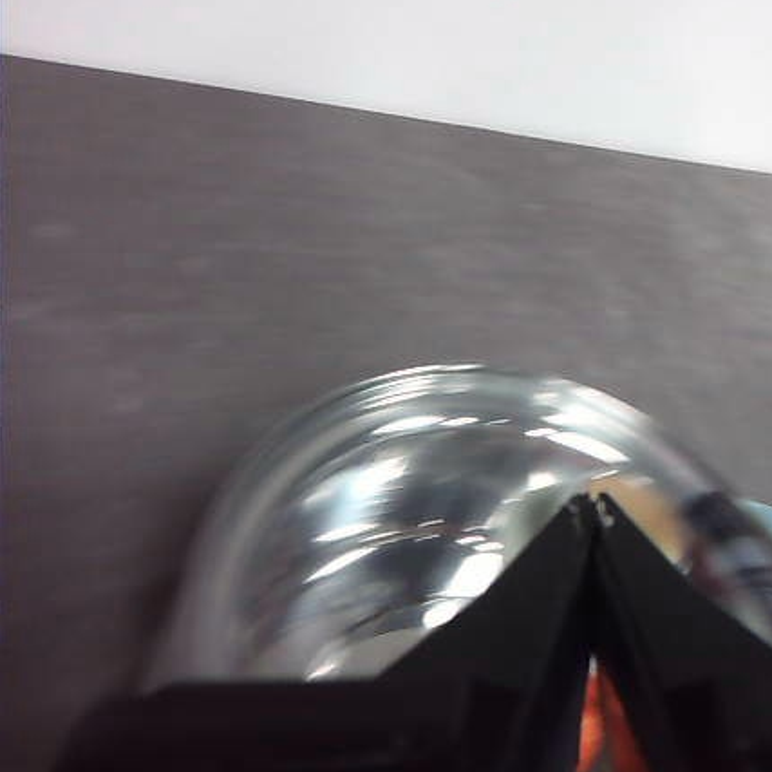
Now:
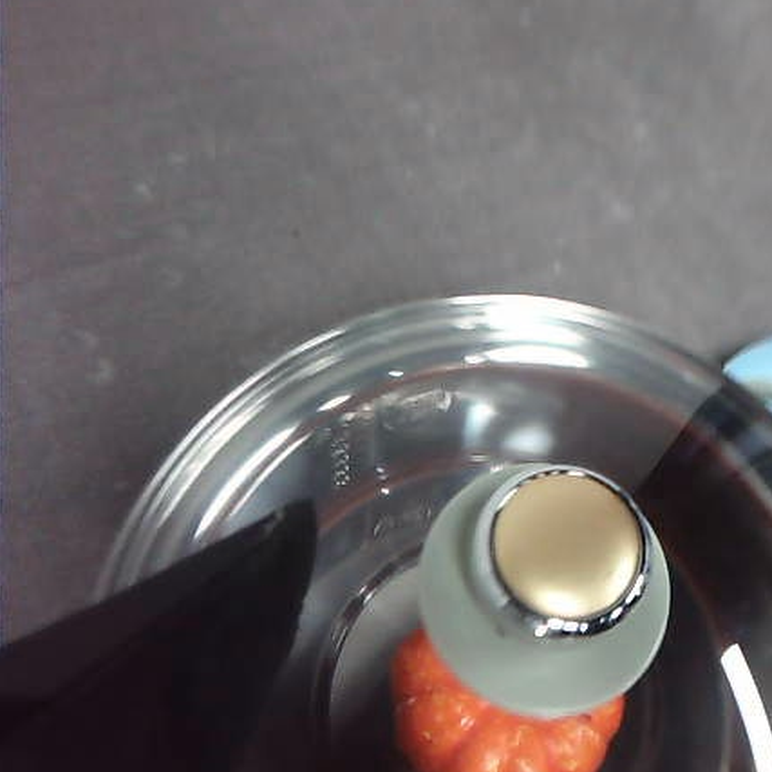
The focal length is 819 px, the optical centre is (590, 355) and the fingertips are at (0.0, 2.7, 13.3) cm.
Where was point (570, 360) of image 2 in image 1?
[604, 453]
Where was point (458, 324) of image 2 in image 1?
[527, 397]
